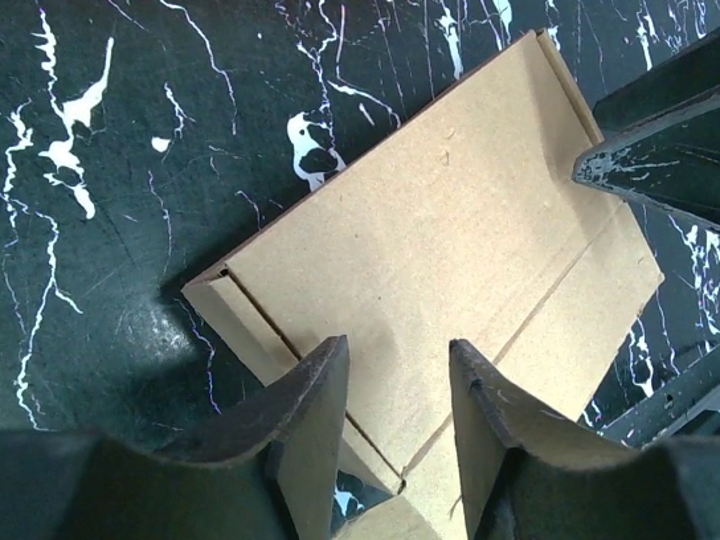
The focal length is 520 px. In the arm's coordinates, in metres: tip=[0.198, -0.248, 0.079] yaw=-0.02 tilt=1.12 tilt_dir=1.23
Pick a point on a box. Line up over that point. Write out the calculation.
Box: at (455, 232)
Spot straight below the gripper: (362, 350)
Offset right in the picture ≈ 0.037 m
Offset up in the picture ≈ 0.045 m
Picture right, in the arm's axes = (cos(yaw), sin(yaw)) = (cos(-0.02), sin(-0.02)) = (1.000, -0.020)
Picture up, in the arm's axes = (-sin(yaw), cos(yaw)) = (0.020, 1.000)
Move = offset right × picture right + offset up × picture up = 0.037 × (1.000, -0.020) + 0.045 × (0.020, 1.000) = (0.038, 0.044) m
Target = tip + move = (0.198, -0.248) + (0.038, 0.044) = (0.236, -0.204) m
Length of the move = √(0.038² + 0.044²) = 0.058 m
Lined up to begin with (within 0.02 m)? 0.058 ≥ 0.02, so no
